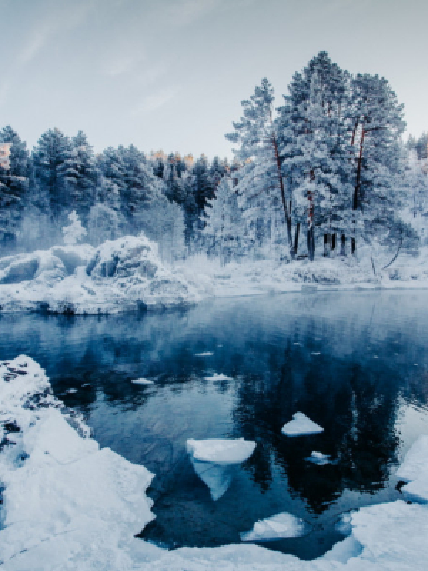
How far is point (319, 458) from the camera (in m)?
5.055
